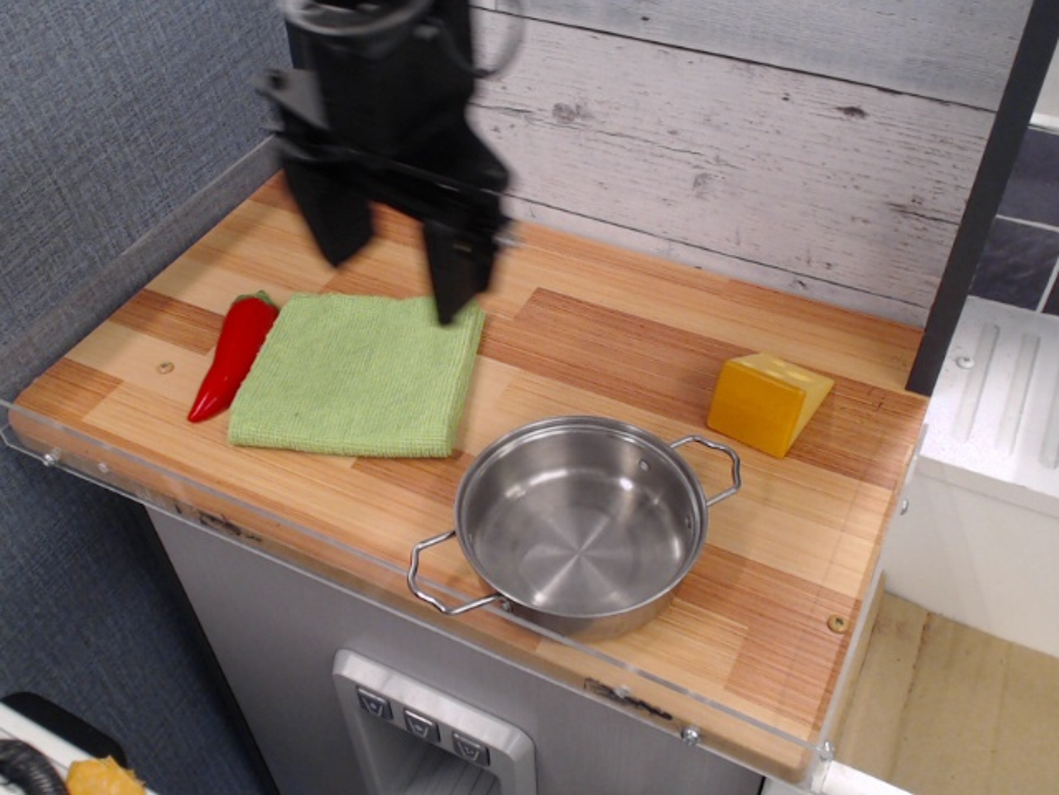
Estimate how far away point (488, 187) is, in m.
0.300
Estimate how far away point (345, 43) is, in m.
0.277
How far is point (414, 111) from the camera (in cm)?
31.2
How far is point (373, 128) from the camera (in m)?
0.305
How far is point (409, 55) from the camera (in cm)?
29.7
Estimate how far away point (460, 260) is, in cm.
32.4
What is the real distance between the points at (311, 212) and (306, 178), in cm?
1.5
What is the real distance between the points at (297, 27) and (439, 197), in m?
0.069
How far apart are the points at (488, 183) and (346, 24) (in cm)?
6.0
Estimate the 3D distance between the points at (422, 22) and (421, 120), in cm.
3.1
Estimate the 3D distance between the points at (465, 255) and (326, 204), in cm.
6.7
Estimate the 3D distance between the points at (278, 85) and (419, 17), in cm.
6.8
